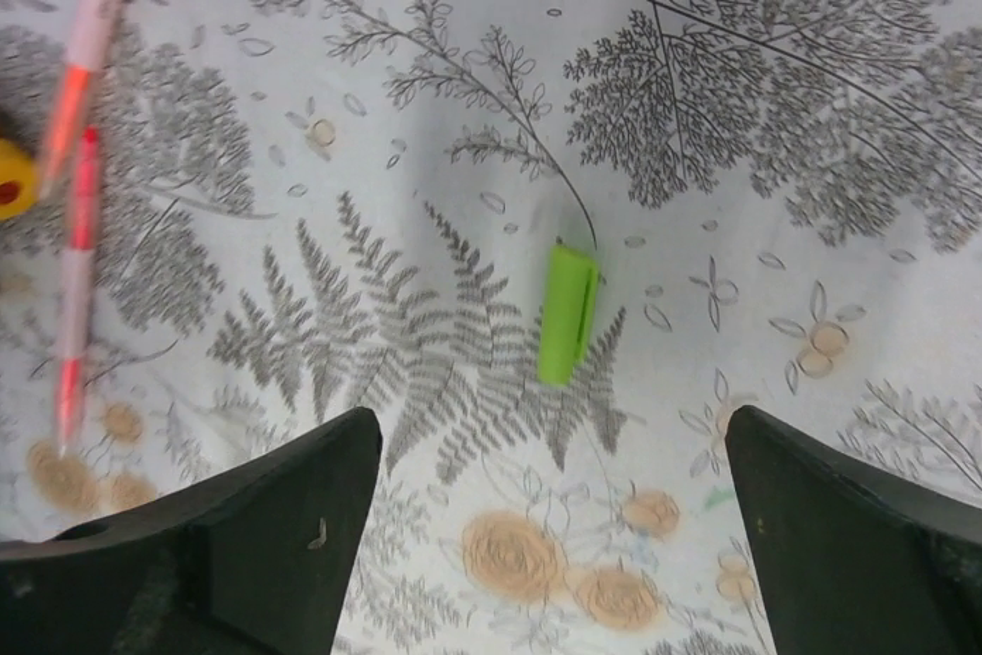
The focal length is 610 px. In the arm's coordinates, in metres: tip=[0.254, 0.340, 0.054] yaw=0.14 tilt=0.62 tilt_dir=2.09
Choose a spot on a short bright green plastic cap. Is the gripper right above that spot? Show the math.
Short bright green plastic cap: at (569, 314)
Spot straight below the gripper: (591, 361)
Error right in the image ≈ -0.006 m
Error up in the image ≈ 0.017 m
Image right, in the arm's axes = (cos(yaw), sin(yaw)) = (cos(0.14), sin(0.14)) = (0.990, 0.140)
Image up, in the arm's axes = (-sin(yaw), cos(yaw)) = (-0.140, 0.990)
Move = error right × image right + error up × image up = -0.006 × (0.990, 0.140) + 0.017 × (-0.140, 0.990) = (-0.008, 0.016) m
Target = tip + move = (0.254, 0.340) + (-0.008, 0.016) = (0.246, 0.356) m
Length of the move = √((-0.008)² + 0.016²) = 0.018 m
Lined up (within 0.02 m)? 0.018 < 0.02, so yes
